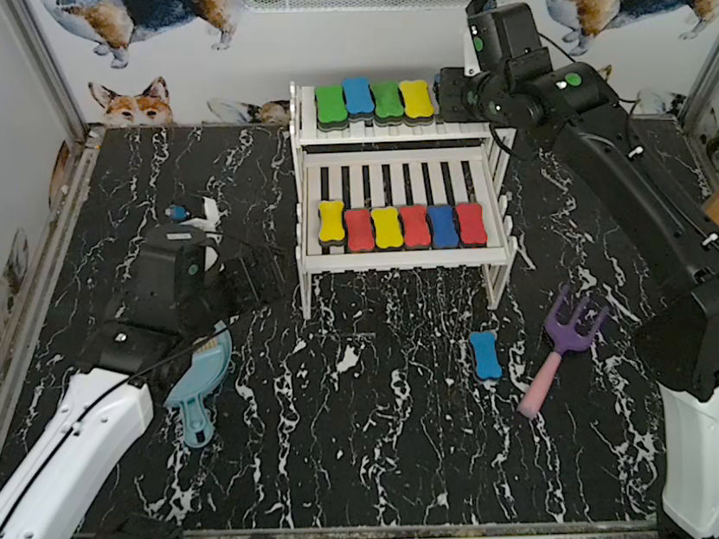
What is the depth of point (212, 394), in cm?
90.2
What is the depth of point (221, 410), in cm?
88.9
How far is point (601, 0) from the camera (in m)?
1.09
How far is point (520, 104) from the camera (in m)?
0.62
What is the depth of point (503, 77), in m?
0.67
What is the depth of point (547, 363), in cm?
91.7
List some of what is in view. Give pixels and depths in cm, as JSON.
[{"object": "blue eraser", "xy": [487, 365], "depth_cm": 91.8}, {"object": "purple toy rake pink handle", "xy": [577, 332], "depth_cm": 95.9}, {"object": "white wooden two-tier shelf", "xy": [381, 185], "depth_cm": 97.8}, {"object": "yellow eraser", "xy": [330, 212], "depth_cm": 93.2}, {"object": "blue eraser bottom shelf", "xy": [444, 234], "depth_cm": 89.6}, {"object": "green eraser", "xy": [330, 107], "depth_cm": 86.9}]
